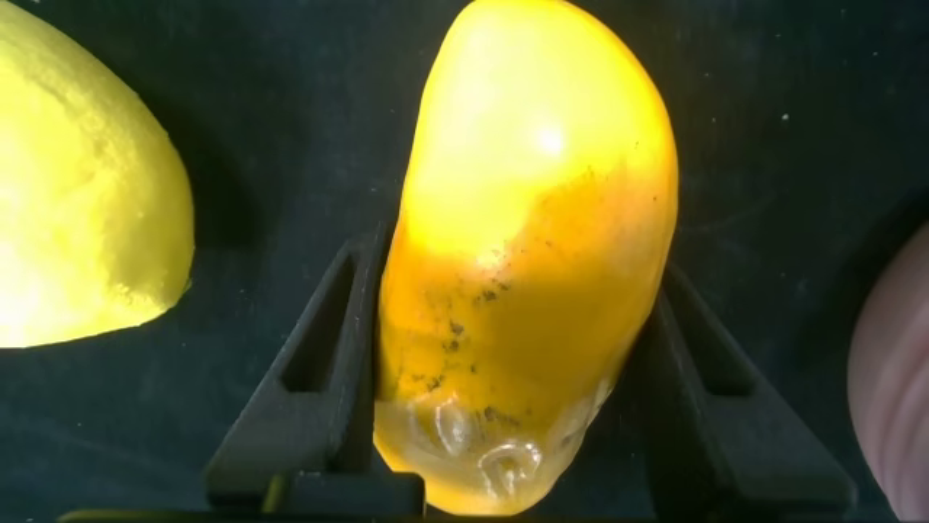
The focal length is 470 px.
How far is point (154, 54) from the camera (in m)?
0.107
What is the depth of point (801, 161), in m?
0.124
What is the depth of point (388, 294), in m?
0.101
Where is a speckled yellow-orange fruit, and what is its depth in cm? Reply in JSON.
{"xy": [524, 249], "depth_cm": 8.5}
